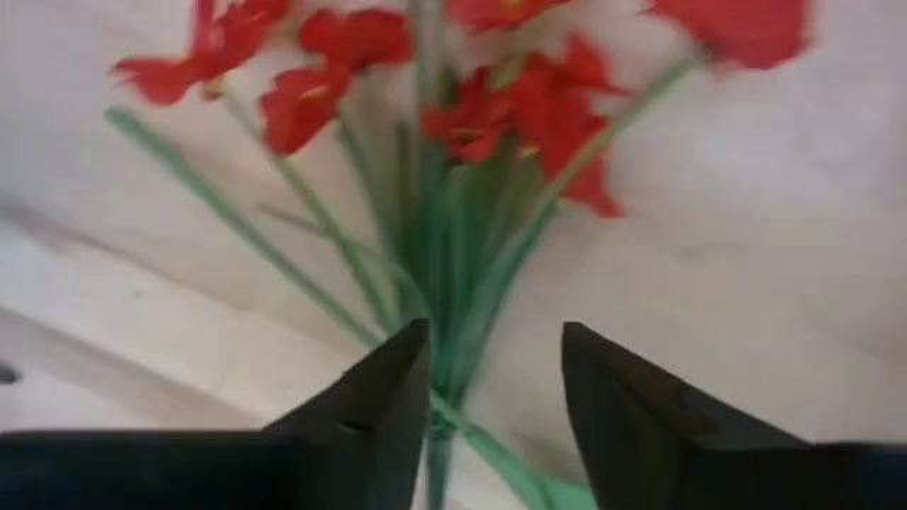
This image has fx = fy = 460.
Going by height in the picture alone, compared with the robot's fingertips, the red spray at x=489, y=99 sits higher.
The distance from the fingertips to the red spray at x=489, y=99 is 7 centimetres.
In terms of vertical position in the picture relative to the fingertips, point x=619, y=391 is further down.
